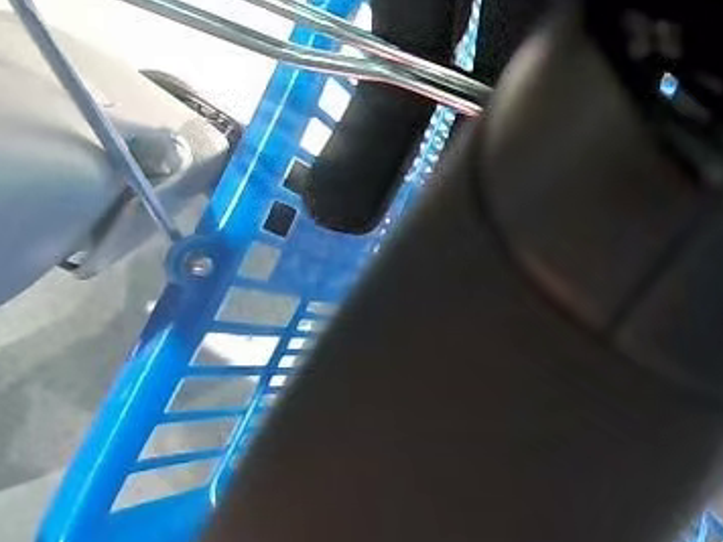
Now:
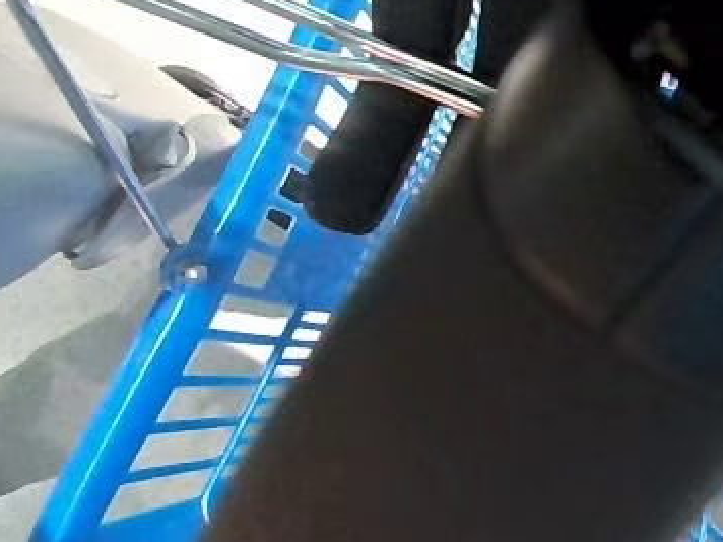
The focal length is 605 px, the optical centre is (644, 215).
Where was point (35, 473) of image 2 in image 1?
[1, 485]
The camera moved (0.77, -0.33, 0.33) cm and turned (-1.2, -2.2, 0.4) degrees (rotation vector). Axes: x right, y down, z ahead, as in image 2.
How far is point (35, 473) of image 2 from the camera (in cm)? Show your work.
Same point in image 1: (1, 485)
Lens distortion: too large to triangulate
Estimated depth ≈ 41.3 cm
